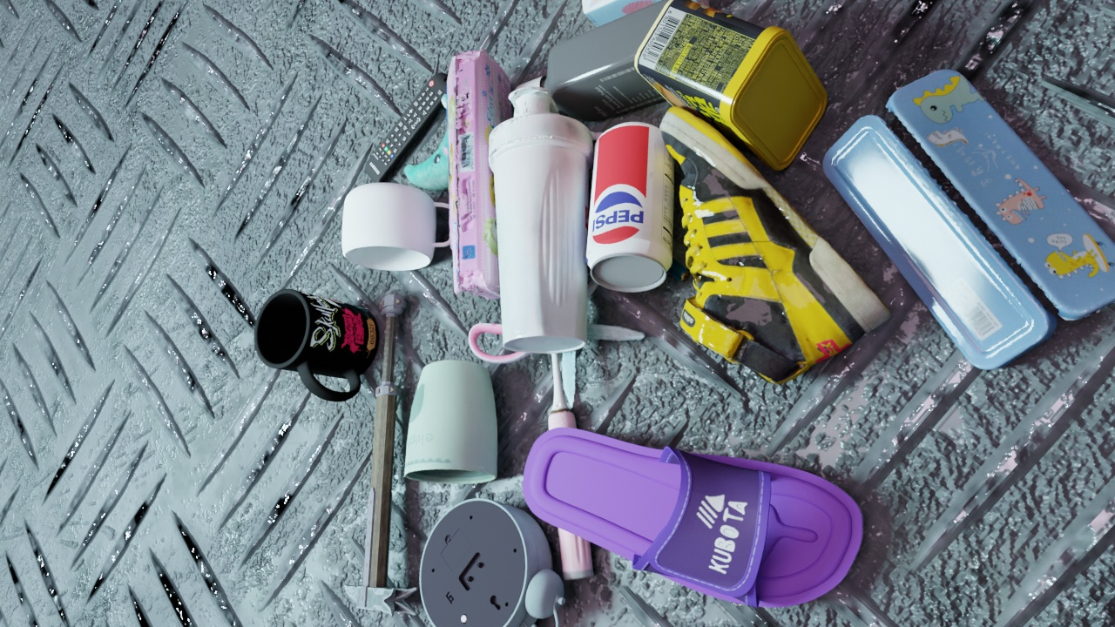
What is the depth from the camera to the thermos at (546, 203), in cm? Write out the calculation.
Edges: (540, 89), (540, 353)
Actual span across the line of sight ≈ 23.2 cm
Apparent span = 353 − 89 = 264 px
Focal length ≈ 800 px
Depth = focal length × actual span / apparent span = 800 × 23.2 / 264 = 70.3 cm
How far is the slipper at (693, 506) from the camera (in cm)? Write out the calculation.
Edges: (523, 493), (858, 551)
Actual span across the line of sight ≈ 25.6 cm
Apparent span = √((858 − 523)² + (551 − 493)²) = 340 px
Depth = focal length × actual span / apparent span = 800 × 25.6 / 340 = 60.2 cm
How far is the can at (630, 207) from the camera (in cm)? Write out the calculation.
Edges: (632, 121), (629, 292)
Actual span across the line of sight ≈ 14.4 cm
Apparent span = √((632 − 629)² + (292 − 121)²) = 171 px
Depth = focal length × actual span / apparent span = 800 × 14.4 / 171 = 67.4 cm
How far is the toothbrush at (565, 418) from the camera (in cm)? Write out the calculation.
Edges: (551, 355), (578, 579)
Actual span across the line of sight ≈ 20.0 cm
Apparent span = √((578 − 551)² + (579 − 355)²) = 226 px
Depth = focal length × actual span / apparent span = 800 × 20.0 / 226 = 70.8 cm
